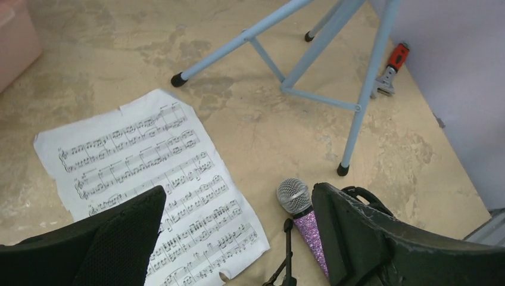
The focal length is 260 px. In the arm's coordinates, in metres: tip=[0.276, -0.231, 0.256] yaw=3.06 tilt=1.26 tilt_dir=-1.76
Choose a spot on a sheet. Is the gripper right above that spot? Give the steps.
Sheet: pixel (141, 147)
Spot straight below the gripper: (193, 228)
Error right in the image ≈ -0.086 m
Error up in the image ≈ 0.108 m
Image right, in the arm's axes = (cos(yaw), sin(yaw)) = (cos(3.06), sin(3.06)) = (-0.997, 0.082)
Image up, in the arm's axes = (-sin(yaw), cos(yaw)) = (-0.082, -0.997)
Move = error right · image right + error up · image up = -0.086 · (-0.997, 0.082) + 0.108 · (-0.082, -0.997) = (0.077, -0.115) m
Target = tip + move = (0.276, -0.231) + (0.077, -0.115) = (0.353, -0.346) m
Distance to move = √(0.077² + (-0.115)²) = 0.138 m
Lined up (within 0.02 m)? 0.138 ≥ 0.02, so no
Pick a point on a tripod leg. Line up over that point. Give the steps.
Tripod leg: pixel (385, 21)
Spot straight below the gripper: (193, 228)
Error right in the image ≈ 0.157 m
Error up in the image ≈ 0.195 m
Image right, in the arm's axes = (cos(yaw), sin(yaw)) = (cos(3.06), sin(3.06)) = (-0.997, 0.082)
Image up, in the arm's axes = (-sin(yaw), cos(yaw)) = (-0.082, -0.997)
Move = error right · image right + error up · image up = 0.157 · (-0.997, 0.082) + 0.195 · (-0.082, -0.997) = (-0.173, -0.182) m
Target = tip + move = (0.276, -0.231) + (-0.173, -0.182) = (0.103, -0.413) m
Distance to move = √((-0.173)² + (-0.182)²) = 0.251 m
Already lined up (within 0.02 m)? 0.251 ≥ 0.02, so no
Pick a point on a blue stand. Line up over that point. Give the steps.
Blue stand: pixel (333, 21)
Spot straight below the gripper: (193, 228)
Error right in the image ≈ 0.126 m
Error up in the image ≈ 0.231 m
Image right, in the arm's axes = (cos(yaw), sin(yaw)) = (cos(3.06), sin(3.06)) = (-0.997, 0.082)
Image up, in the arm's axes = (-sin(yaw), cos(yaw)) = (-0.082, -0.997)
Move = error right · image right + error up · image up = 0.126 · (-0.997, 0.082) + 0.231 · (-0.082, -0.997) = (-0.145, -0.220) m
Target = tip + move = (0.276, -0.231) + (-0.145, -0.220) = (0.131, -0.451) m
Distance to move = √((-0.145)² + (-0.220)²) = 0.263 m
Already lined up (within 0.02 m)? 0.263 ≥ 0.02, so no
